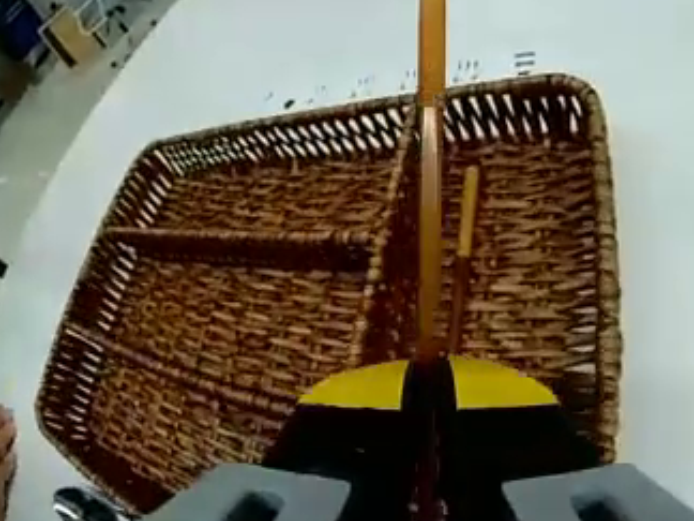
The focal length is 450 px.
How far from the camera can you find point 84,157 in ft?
1.863

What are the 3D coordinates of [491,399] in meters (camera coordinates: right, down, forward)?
(0.029, 0.031, 0.090)

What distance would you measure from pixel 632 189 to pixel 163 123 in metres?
0.482

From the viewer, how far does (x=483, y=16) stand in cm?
31.5

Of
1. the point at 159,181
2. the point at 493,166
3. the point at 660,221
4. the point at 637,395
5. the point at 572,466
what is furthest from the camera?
the point at 159,181

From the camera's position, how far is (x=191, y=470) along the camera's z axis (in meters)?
0.243

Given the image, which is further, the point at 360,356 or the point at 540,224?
the point at 540,224

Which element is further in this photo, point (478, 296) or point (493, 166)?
point (493, 166)

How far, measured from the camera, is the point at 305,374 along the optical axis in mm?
236

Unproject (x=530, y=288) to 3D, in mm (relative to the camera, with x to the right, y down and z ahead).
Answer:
(84, 15, 198)

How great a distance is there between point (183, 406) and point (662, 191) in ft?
0.990

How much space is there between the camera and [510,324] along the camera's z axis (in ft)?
0.642

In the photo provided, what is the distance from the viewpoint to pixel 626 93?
219 millimetres

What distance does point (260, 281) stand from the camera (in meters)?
0.281

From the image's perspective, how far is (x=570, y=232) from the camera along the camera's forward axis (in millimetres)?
198

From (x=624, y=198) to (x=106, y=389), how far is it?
37.5cm

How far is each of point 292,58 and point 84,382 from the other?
35.6 cm

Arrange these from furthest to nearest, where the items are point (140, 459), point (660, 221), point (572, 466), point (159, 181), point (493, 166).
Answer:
point (159, 181) > point (140, 459) > point (493, 166) > point (660, 221) > point (572, 466)

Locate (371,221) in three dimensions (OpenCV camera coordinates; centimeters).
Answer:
(1.4, -2.2, 26.0)

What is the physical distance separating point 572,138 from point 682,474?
0.597 ft

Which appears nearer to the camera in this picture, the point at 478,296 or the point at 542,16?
the point at 478,296

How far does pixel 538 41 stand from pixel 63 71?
228.10 inches

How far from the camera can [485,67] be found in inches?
11.22
